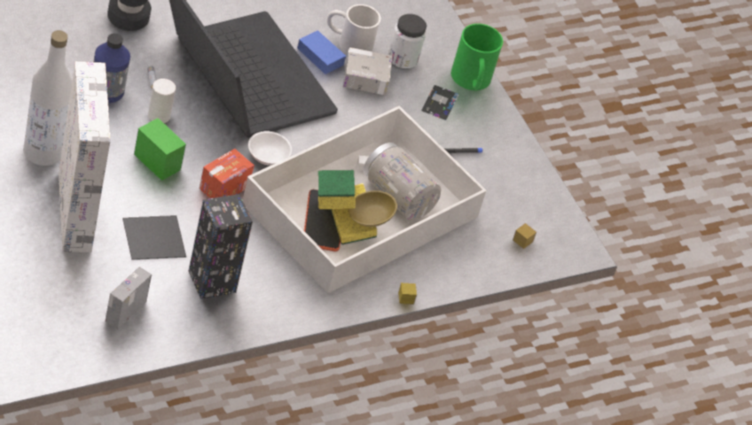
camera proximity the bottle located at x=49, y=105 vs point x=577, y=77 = bottle located at x=49, y=105
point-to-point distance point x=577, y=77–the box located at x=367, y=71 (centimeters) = 152
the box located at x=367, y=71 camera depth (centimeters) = 520
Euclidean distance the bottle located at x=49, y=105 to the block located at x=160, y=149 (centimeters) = 23
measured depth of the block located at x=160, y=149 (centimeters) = 490
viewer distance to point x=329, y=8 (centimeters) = 537
